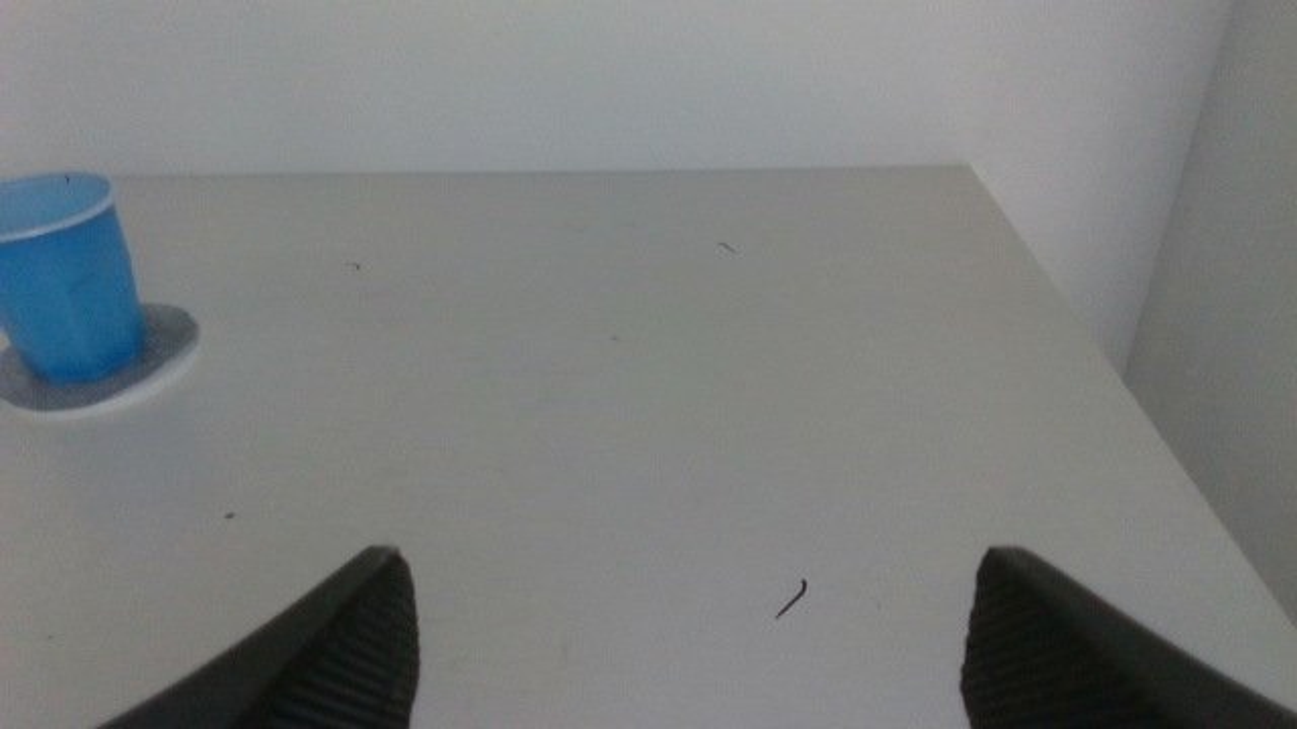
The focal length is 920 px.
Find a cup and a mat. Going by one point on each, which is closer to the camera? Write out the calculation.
Cup: pixel (65, 274), depth: about 38.6 cm
Mat: pixel (167, 341), depth: about 45.1 cm
Depths: 38.6 < 45.1
Closer: cup
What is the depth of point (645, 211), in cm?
57.8
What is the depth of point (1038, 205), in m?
0.638
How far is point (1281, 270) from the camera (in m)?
0.524
